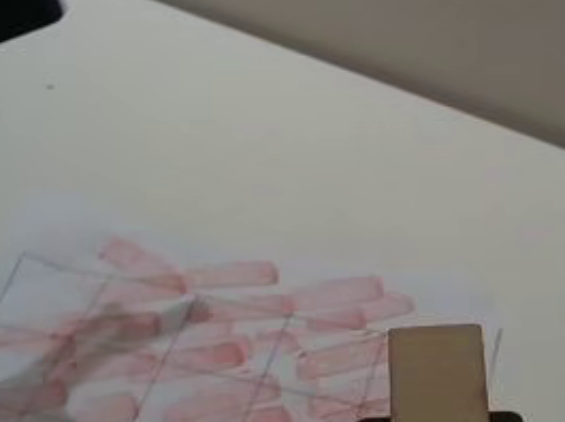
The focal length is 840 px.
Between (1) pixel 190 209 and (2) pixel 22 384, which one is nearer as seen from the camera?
(2) pixel 22 384

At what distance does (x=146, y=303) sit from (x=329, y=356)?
7.9cm

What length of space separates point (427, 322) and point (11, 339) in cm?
16.3

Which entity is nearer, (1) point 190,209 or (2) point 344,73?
(1) point 190,209

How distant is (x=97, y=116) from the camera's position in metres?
0.423

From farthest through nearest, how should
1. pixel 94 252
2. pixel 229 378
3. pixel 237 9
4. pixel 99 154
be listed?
pixel 237 9
pixel 99 154
pixel 94 252
pixel 229 378

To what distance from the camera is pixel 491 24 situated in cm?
37.0

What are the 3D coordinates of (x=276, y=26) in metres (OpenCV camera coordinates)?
(-0.002, -0.099, 0.460)

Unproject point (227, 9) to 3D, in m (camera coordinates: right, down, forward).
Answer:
(-0.029, -0.111, 0.474)

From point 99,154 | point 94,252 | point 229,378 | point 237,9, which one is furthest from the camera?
point 237,9

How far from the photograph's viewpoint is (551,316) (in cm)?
31.9

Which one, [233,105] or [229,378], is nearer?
[229,378]

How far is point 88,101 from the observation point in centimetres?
43.1

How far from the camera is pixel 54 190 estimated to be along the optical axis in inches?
15.59

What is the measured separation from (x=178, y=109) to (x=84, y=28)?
0.086 m

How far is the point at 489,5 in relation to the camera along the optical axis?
36.4cm

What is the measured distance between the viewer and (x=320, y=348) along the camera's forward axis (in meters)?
0.325

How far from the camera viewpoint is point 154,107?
42.3cm

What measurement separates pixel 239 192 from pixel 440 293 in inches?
4.06

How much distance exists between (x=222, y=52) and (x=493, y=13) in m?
0.145

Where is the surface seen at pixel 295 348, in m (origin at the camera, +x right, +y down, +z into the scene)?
(0.006, 0.053, 0.326)

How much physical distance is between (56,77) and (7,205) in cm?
8.3

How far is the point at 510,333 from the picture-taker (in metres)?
0.316
